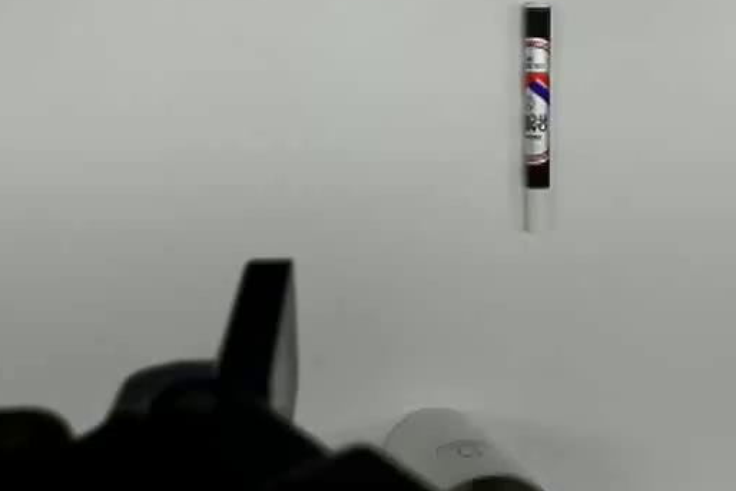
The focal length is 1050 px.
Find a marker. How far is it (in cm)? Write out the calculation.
Location: (536, 17)
Opposite edges: (536, 6), (536, 231)
Span in the image = 231 − 6 = 225 px
Physical span ≈ 14.5 cm
Depth = focal length × physical span ÷ span in the image = 1050 × 14.5 ÷ 225 = 67.7 cm
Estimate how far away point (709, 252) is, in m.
0.715
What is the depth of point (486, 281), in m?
0.685
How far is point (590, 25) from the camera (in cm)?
67.8
